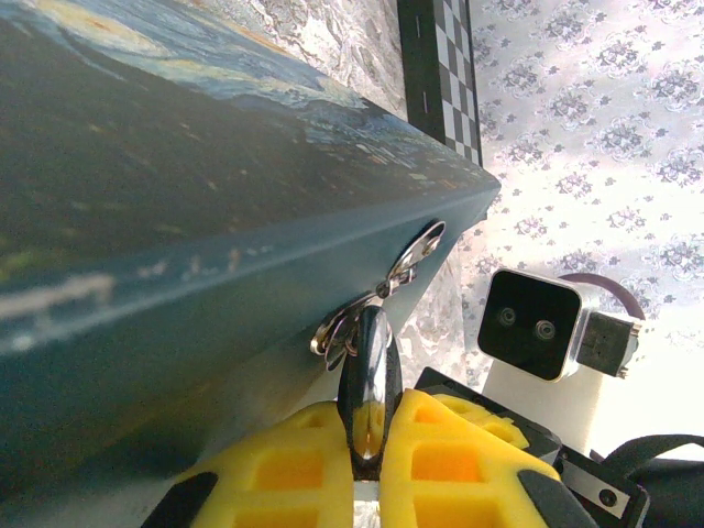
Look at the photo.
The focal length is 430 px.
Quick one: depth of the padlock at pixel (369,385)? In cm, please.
7.3 centimetres.

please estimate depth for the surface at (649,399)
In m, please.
0.625 metres.

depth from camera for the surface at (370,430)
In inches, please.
2.8 inches.

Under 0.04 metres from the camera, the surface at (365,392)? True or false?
False.

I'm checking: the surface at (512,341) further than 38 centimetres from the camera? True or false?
False.

